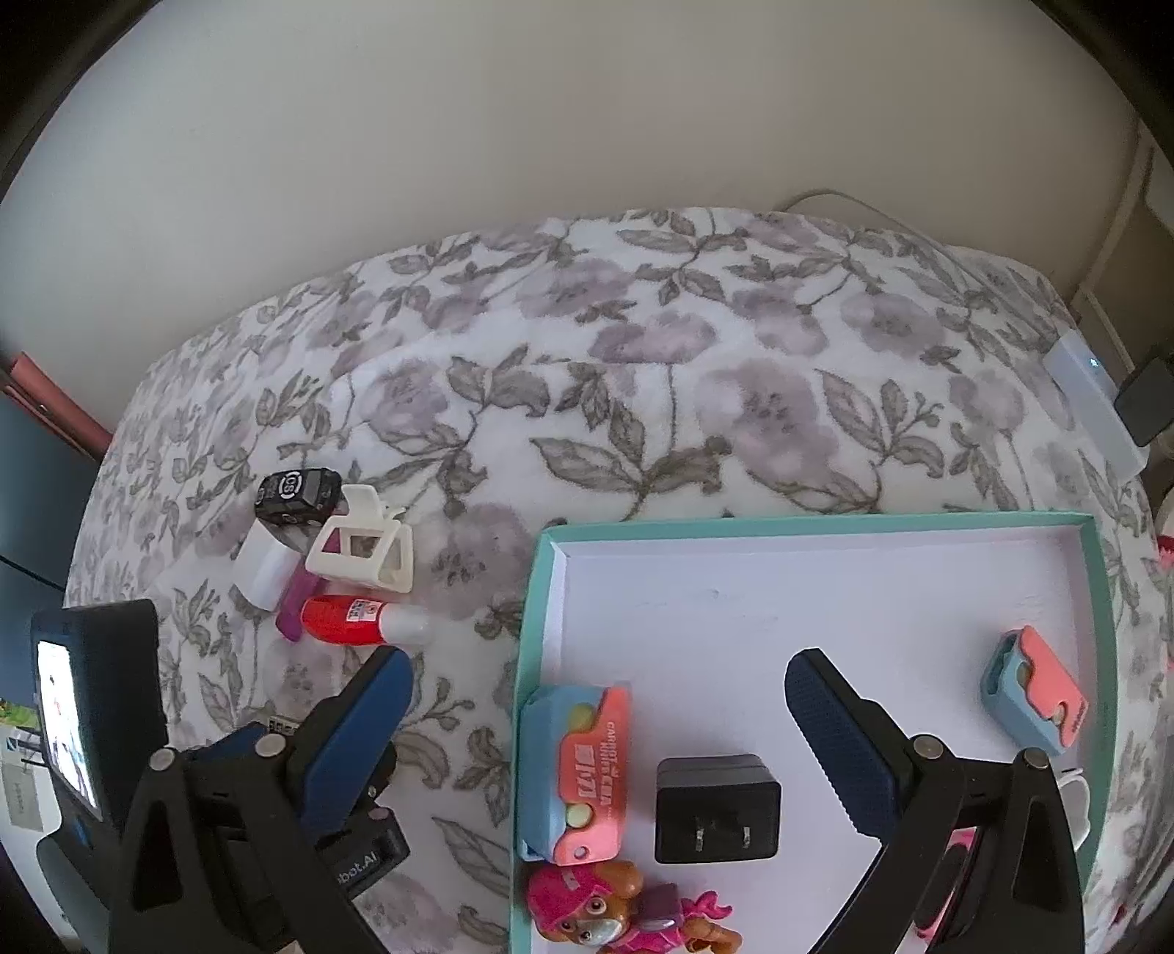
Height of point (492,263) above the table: 0.0 cm
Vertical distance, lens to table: 18.9 cm
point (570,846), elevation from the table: 3.1 cm
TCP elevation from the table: 5.8 cm
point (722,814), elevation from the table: 5.4 cm
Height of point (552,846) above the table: 3.4 cm
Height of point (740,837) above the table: 5.4 cm
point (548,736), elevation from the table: 3.2 cm
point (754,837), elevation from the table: 5.4 cm
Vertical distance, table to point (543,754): 3.2 cm
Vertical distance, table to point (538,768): 3.2 cm
